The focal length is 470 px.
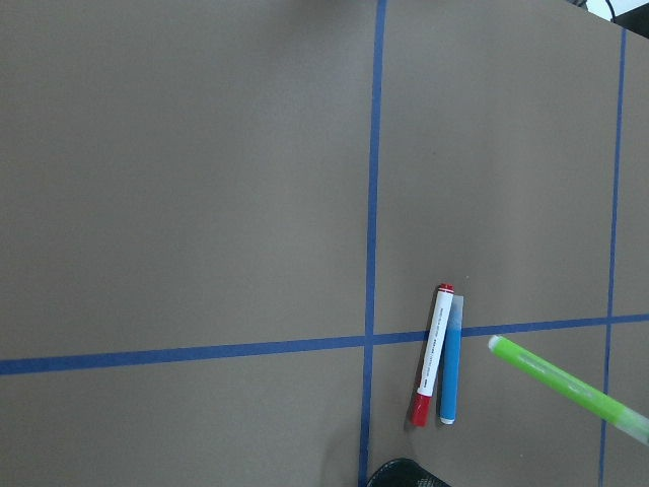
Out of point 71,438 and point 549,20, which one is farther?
point 549,20

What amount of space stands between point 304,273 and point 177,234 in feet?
0.370

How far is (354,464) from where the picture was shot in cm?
44.1

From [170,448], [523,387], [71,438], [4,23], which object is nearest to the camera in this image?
[4,23]

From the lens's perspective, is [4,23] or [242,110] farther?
[242,110]

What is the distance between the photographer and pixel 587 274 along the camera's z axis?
60.9 cm

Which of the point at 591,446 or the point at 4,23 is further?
the point at 591,446

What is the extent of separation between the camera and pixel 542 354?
569mm

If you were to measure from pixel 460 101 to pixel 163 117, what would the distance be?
0.304 m

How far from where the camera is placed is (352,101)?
0.429 m

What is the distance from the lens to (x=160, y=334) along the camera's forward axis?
13.90 inches

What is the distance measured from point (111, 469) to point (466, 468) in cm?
36.4

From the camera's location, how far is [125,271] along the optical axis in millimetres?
340

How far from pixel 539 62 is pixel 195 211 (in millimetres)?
442

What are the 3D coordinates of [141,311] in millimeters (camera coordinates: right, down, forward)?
(-135, 49, 346)

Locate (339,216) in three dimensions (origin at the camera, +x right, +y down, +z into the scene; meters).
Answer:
(0.013, -0.026, 0.426)

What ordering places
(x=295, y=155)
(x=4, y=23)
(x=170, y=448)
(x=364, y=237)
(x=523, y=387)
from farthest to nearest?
(x=523, y=387) → (x=364, y=237) → (x=295, y=155) → (x=170, y=448) → (x=4, y=23)

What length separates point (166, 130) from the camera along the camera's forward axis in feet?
1.153

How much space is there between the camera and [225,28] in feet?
1.215

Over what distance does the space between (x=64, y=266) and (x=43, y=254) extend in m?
0.015

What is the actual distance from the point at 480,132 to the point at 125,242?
1.227 ft

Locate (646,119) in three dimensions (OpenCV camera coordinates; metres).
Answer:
(0.457, -0.179, 0.665)

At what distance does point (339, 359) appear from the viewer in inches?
16.93
